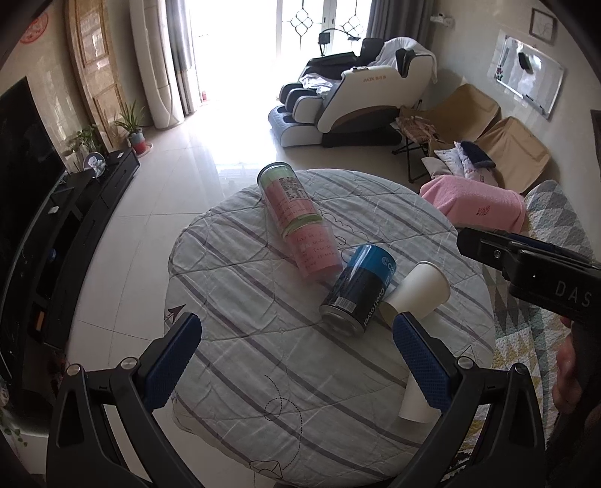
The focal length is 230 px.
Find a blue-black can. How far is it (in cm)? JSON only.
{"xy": [349, 307], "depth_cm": 25.0}
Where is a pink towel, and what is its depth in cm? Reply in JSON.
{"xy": [468, 202], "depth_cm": 72.3}
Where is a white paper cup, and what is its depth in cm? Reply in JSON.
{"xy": [424, 288], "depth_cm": 26.5}
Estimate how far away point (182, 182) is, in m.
1.487
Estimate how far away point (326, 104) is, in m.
1.398
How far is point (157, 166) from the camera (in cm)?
160.5
